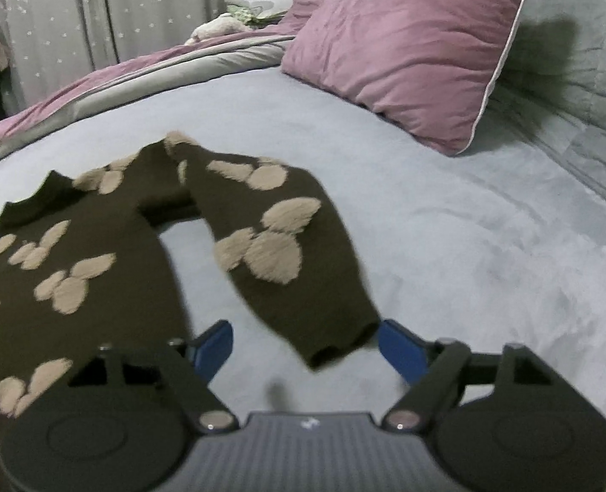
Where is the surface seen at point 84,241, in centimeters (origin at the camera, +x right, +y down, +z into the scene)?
(-24.7, -0.6, 29.5)

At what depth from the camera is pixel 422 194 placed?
325mm

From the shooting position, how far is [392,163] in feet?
1.234

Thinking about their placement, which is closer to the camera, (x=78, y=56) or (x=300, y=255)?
(x=300, y=255)

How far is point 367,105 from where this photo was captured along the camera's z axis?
498 millimetres

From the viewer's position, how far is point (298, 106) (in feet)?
1.820

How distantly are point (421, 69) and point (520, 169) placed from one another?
0.637 ft

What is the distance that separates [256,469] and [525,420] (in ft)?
0.176

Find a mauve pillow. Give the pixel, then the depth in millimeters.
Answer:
(410,44), 366 millimeters

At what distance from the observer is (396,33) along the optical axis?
1.252ft

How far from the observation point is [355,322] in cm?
20.0

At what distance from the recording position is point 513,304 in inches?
8.23

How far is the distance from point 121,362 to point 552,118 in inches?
23.01

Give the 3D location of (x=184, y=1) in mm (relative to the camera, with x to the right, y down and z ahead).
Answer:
(-857, -1757, 1640)

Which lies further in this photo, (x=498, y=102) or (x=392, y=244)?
(x=498, y=102)

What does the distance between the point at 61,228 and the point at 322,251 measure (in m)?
0.333

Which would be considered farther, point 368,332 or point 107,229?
point 107,229

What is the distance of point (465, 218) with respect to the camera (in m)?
0.289
